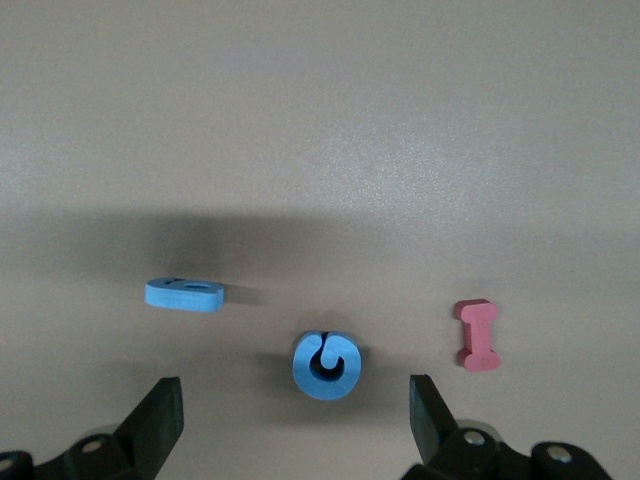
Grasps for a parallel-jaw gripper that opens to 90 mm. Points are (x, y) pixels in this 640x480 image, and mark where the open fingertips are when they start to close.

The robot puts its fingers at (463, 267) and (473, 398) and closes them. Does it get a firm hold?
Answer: Yes

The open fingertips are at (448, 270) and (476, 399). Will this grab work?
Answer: Yes

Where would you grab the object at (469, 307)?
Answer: [[469, 401], [475, 264]]

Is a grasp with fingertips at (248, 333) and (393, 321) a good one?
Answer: No

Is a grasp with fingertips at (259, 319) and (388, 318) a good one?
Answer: No

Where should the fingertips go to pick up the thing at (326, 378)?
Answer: [[270, 369], [382, 357]]

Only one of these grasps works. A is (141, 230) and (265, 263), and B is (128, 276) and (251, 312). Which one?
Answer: B

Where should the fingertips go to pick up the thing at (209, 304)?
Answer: [[189, 324], [194, 256]]

